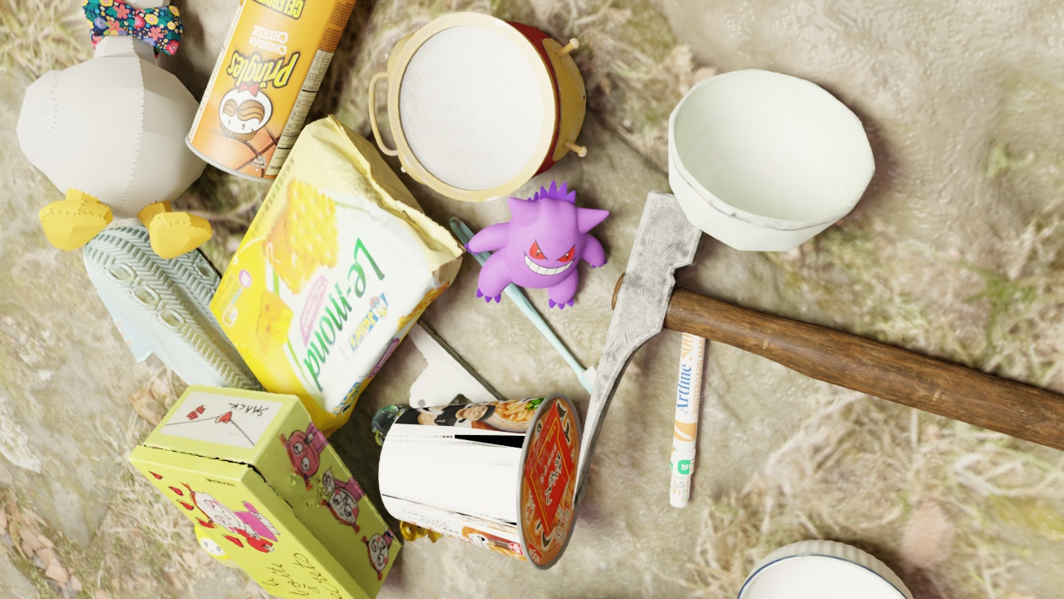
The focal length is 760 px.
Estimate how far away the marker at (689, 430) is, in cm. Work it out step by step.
Edges: (694, 335), (678, 507)
Real size across the view ≈ 12.4 cm
Size in the image = √((694 − 678)² + (507 − 335)²) = 173 px
Distance = focal length × real size / size in the image = 760 × 12.4 / 173 = 54.5 cm
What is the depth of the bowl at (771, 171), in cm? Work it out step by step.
Edges: (668, 162), (875, 162)
Real size across the view ≈ 12.4 cm
Size in the image = 875 − 668 = 207 px
Distance = focal length × real size / size in the image = 760 × 12.4 / 207 = 45.5 cm
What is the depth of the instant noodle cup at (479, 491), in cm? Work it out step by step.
Edges: (379, 480), (577, 480)
Real size across the view ≈ 14.8 cm
Size in the image = 577 − 379 = 198 px
Distance = focal length × real size / size in the image = 760 × 14.8 / 198 = 56.8 cm
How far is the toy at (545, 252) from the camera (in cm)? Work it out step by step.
Edges: (464, 246), (602, 247)
Real size across the view ≈ 9.7 cm
Size in the image = √((602 − 464)² + (247 − 246)²) = 138 px
Distance = focal length × real size / size in the image = 760 × 9.7 / 138 = 53.4 cm
